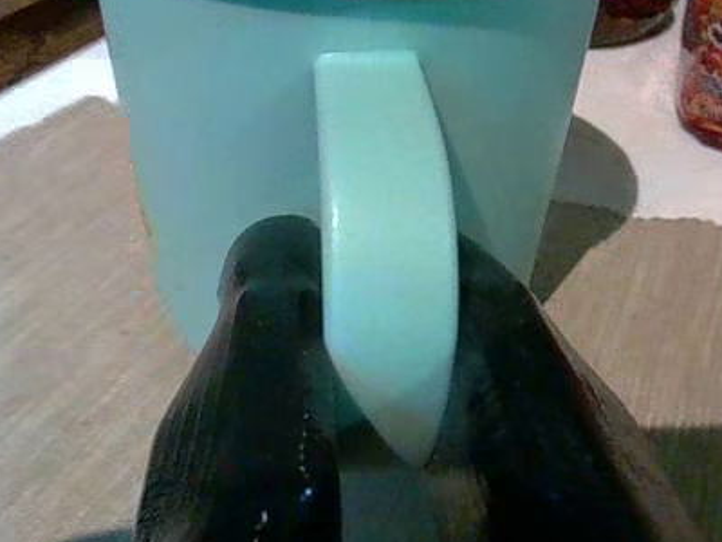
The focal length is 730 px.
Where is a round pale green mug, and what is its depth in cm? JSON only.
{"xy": [349, 15], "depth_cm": 8.6}
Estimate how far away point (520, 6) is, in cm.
9.2
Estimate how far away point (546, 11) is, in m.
0.095
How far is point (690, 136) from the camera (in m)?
0.194
